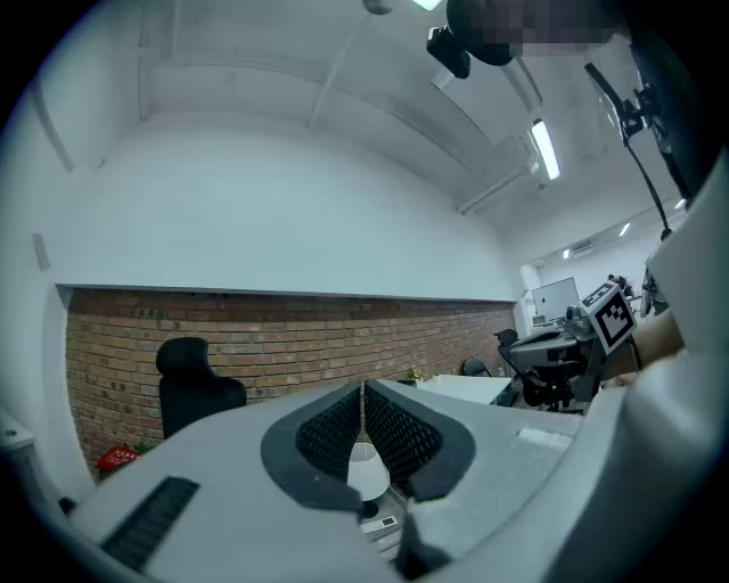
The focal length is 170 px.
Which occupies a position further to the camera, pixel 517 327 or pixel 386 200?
pixel 517 327

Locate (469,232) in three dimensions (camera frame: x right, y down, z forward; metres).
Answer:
(1.540, -0.884, 2.170)

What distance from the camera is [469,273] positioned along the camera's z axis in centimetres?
181.8

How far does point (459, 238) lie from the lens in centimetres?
193.9

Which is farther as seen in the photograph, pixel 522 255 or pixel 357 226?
pixel 522 255

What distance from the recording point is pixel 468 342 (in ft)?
5.624

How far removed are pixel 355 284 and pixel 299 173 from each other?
3.010 feet

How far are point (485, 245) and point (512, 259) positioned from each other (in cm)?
105.8

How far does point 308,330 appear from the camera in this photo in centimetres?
98.6

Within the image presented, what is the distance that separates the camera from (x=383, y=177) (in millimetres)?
1530

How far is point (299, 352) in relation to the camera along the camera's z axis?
92.7 cm

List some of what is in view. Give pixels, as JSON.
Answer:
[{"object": "lamp", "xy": [367, 469]}, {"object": "remote", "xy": [383, 524]}]

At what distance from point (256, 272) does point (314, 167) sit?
96.3 centimetres

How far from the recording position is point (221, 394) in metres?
0.570

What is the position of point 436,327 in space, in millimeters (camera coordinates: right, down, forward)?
(688, 307, 1511)

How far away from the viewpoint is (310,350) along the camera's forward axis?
3.149 feet

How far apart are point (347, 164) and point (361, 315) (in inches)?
52.66

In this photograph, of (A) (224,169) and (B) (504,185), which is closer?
(A) (224,169)
